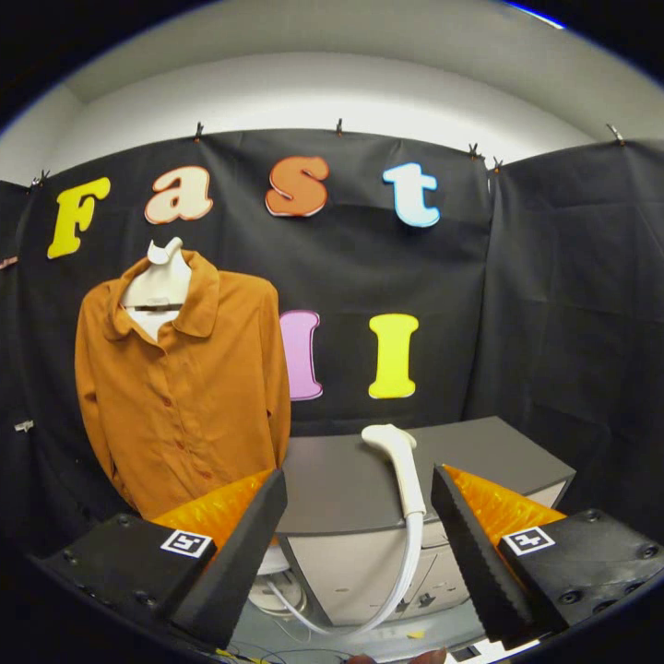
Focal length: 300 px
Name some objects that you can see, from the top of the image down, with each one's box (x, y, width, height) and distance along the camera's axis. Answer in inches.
- white clothes hanger: [121, 237, 70, 74]; 17.3 in
- brown button-up shirt: [75, 250, 215, 269]; 17.8 in
- pink letter cutout: [279, 310, 44, 91]; 35.9 in
- yellow letter cutout: [369, 314, 50, 85]; 39.0 in
- gray cabinet: [278, 418, 297, 208]; 13.6 in
- white garment steamer handle: [362, 424, 65, 93]; 20.8 in

